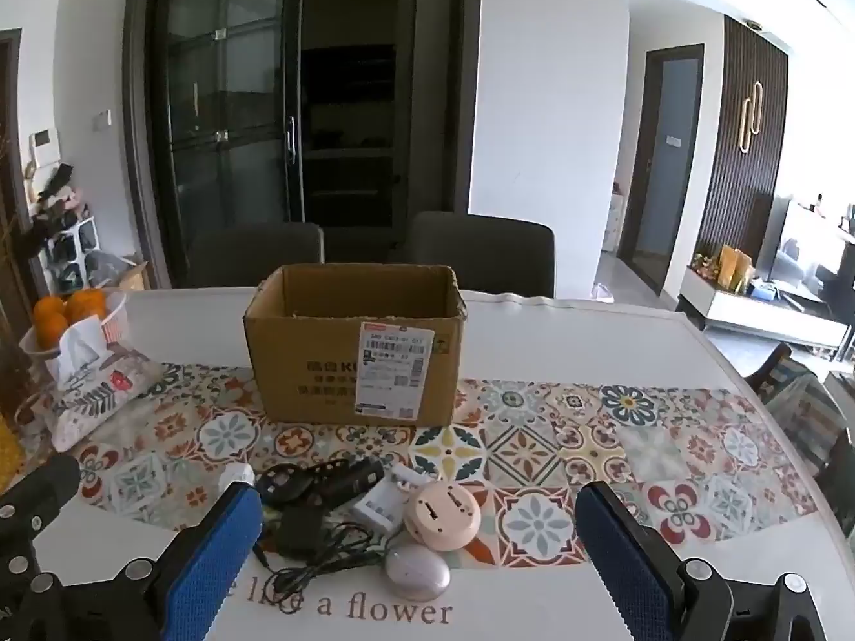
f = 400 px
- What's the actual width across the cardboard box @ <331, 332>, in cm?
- 23.5 centimetres
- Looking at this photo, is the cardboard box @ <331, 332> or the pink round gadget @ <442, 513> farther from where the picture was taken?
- the cardboard box
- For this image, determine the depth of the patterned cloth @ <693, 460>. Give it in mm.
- 445 millimetres
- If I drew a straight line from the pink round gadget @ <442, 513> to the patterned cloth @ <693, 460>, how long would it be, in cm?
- 36.9 centimetres
